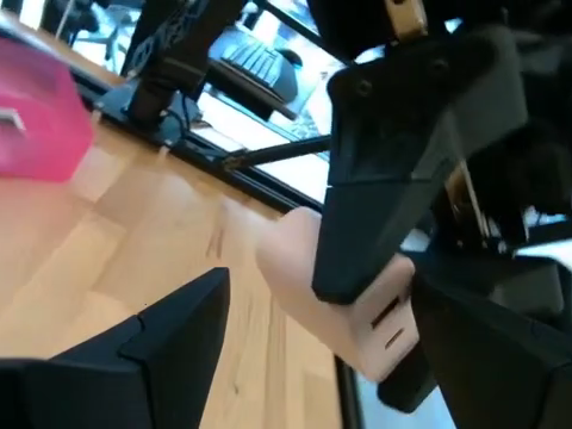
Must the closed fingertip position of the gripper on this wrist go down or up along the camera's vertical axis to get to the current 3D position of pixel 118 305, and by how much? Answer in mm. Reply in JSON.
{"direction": "down", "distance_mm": 65}

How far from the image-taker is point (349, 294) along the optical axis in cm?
8.9

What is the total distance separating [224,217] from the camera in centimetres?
56.1

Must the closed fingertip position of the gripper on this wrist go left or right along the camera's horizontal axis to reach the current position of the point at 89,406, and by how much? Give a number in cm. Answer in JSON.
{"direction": "left", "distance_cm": 3.2}

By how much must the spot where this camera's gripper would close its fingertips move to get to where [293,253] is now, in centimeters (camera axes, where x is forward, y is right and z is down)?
(0.1, -0.7, -0.9)

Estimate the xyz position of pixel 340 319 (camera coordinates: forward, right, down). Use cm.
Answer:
(10.0, 1.4, 2.7)

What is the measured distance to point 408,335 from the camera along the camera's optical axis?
0.113 m

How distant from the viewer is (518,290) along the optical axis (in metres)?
0.134

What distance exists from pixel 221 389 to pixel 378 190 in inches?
12.18

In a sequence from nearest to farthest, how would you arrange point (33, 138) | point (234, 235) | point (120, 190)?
point (33, 138) → point (120, 190) → point (234, 235)

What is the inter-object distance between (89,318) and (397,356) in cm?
30.2

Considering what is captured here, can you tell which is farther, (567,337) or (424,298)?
(424,298)

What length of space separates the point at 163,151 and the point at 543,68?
53.5 centimetres

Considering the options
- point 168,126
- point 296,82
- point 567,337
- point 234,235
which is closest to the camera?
point 567,337

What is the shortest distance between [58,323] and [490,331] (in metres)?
0.337

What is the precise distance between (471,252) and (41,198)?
41.3cm

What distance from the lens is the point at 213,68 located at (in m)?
0.857

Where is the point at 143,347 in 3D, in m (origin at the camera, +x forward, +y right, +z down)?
(0.062, -0.023, 0.022)

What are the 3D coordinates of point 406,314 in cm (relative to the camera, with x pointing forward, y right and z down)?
(10.9, 3.4, 2.8)

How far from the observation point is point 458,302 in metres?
0.083

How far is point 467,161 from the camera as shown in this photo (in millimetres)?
147

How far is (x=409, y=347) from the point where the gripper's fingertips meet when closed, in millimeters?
35

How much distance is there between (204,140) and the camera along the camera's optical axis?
0.660 metres

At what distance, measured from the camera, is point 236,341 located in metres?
0.402

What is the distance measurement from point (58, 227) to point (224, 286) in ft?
1.172

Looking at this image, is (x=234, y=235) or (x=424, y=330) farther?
(x=234, y=235)

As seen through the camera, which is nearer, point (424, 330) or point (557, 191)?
point (424, 330)
